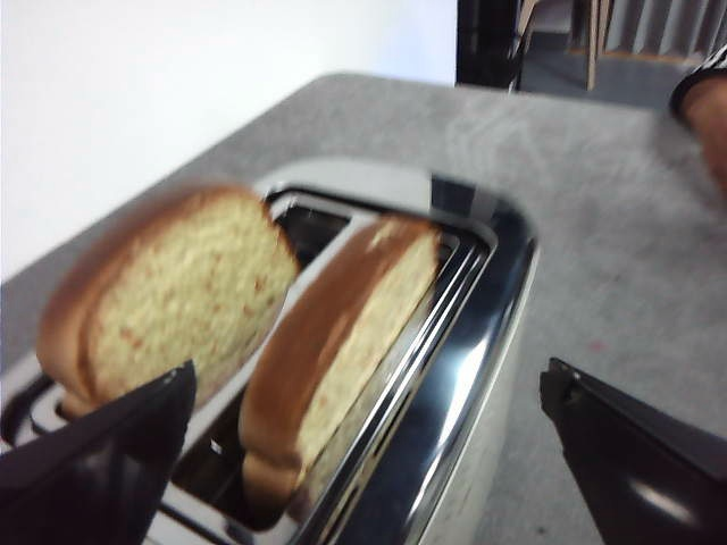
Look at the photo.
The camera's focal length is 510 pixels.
Prompt: Robot, how far up or down in your own frame do you need to shift to line up with the bread seen at (187,281)?
Response: Up 0.002 m

Prompt: How far does the hand have to reach forward to get level with the bread seen at (187,281)?
Response: 0.063 m

Prompt: The bread seen at (187,281) sideways from the fingers: how far?
Response: Left 0.068 m

